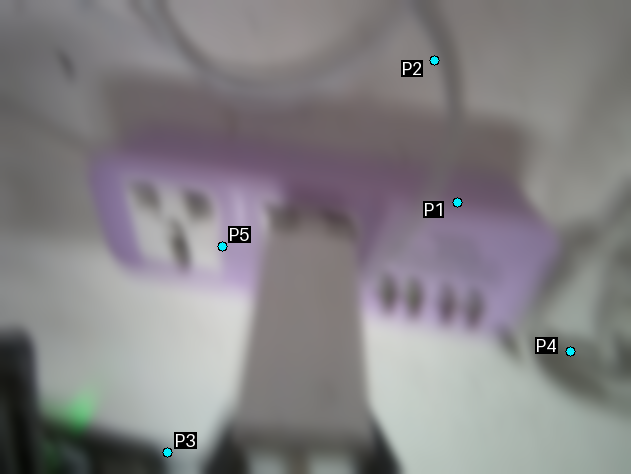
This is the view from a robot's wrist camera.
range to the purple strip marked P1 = 10 cm
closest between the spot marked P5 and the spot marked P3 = the spot marked P5
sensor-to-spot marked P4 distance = 17 cm
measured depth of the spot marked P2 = 10 cm
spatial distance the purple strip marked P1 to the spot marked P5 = 8 cm
